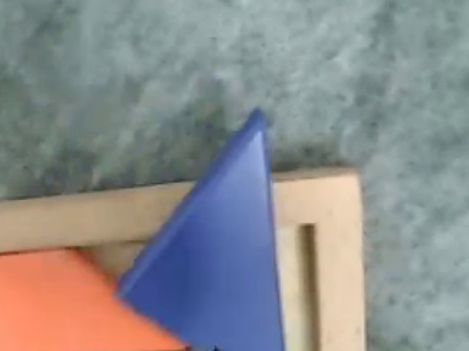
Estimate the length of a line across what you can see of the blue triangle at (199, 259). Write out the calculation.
True size ≈ 2.9 cm
Opposite edges: (133, 265), (276, 253)
Size in pixels = sqrt((276 - 133)^2 + (265 - 253)^2) = 144 px
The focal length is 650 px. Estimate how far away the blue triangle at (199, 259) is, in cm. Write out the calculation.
Distance from the camera = focal length * true size / size in pixels = 650 * 2.9 / 144 = 13.1 cm
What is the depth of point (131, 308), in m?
0.14
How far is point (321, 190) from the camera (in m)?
0.13
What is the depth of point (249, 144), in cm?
12.4
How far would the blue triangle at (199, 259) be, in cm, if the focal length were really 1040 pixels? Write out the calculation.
Distance from the camera = focal length * true size / size in pixels = 1040 * 2.9 / 144 = 20.9 cm
